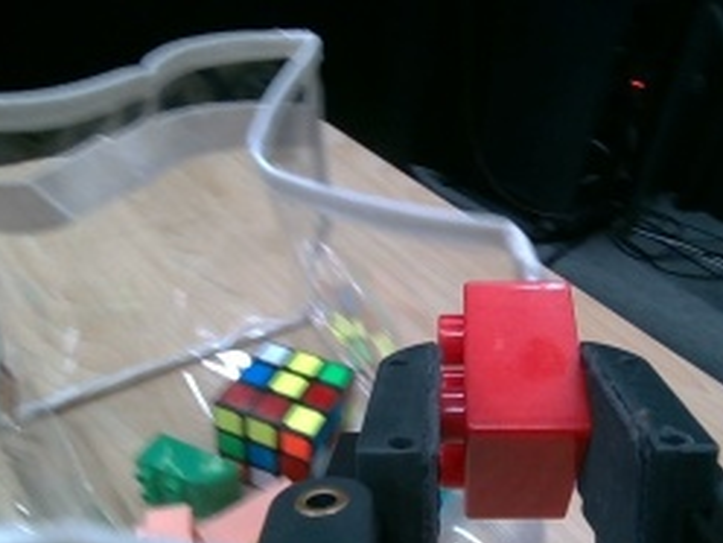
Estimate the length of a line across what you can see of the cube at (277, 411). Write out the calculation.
Real span ≈ 6.5 cm
Edges: (258, 469), (297, 352)
Span in pixels = √((297 − 258)² + (469 − 352)²) = 123 px
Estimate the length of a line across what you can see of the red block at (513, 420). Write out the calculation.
Real span ≈ 4.3 cm
Edges: (511, 283), (516, 517)
Span in pixels = √((516 − 511)² + (517 − 283)²) = 234 px
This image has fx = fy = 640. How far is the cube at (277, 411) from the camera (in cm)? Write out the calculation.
Distance = focal length × real span / span in pixels = 640 × 6.5 / 123 = 33.8 cm
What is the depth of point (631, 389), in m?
0.087
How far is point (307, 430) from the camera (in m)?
0.310
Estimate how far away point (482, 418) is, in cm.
9.4
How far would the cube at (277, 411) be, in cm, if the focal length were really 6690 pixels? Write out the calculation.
Distance = focal length × real span / span in pixels = 6690 × 6.5 / 123 = 353.5 cm
